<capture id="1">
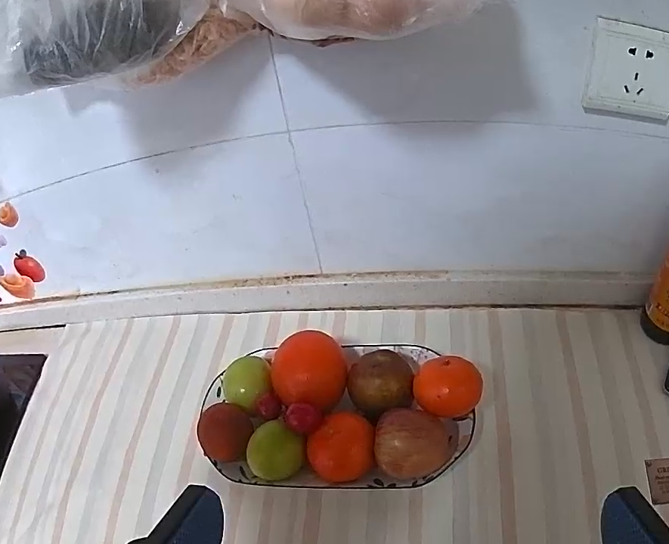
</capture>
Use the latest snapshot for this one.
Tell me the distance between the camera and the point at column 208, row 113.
42.0 cm
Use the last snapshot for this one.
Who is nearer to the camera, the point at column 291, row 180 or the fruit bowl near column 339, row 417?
the fruit bowl near column 339, row 417
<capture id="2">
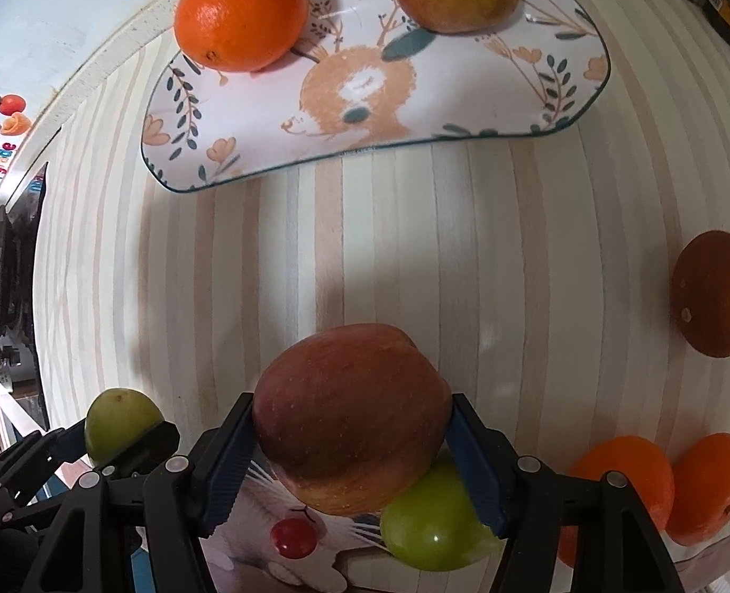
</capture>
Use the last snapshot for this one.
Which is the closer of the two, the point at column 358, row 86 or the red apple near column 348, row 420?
the red apple near column 348, row 420
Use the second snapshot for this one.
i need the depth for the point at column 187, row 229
18.2 cm
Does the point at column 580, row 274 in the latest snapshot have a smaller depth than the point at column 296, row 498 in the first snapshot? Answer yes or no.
yes
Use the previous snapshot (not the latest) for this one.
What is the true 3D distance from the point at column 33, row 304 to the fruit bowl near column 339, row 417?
56.8 cm
